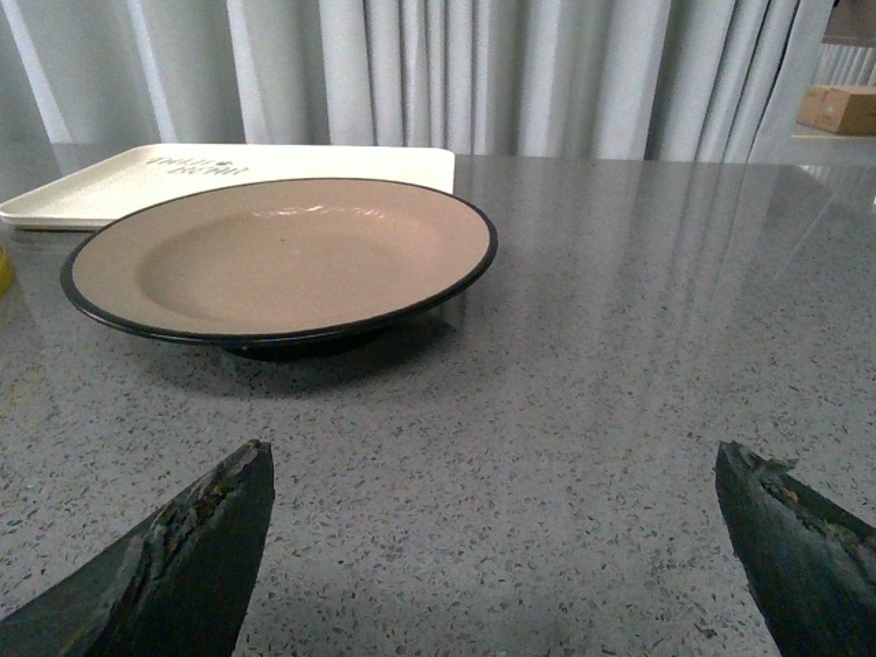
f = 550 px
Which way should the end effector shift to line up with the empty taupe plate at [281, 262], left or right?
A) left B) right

A

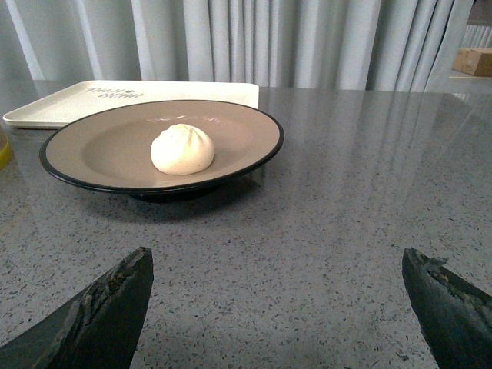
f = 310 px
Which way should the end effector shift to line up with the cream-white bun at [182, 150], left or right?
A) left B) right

A

